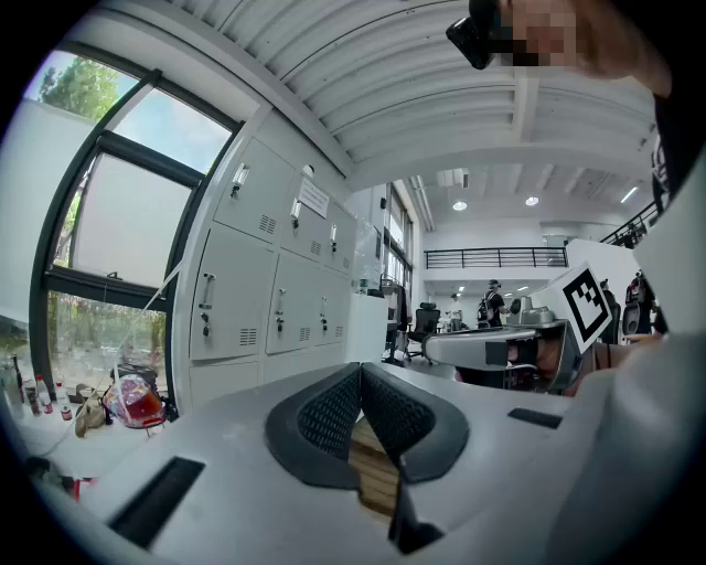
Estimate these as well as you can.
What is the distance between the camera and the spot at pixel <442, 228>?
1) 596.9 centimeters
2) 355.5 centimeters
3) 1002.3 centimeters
1
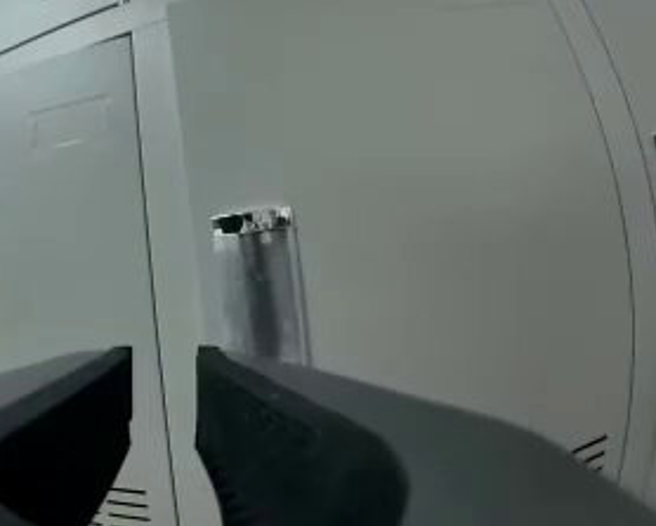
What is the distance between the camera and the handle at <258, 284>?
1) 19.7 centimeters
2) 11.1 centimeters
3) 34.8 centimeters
1
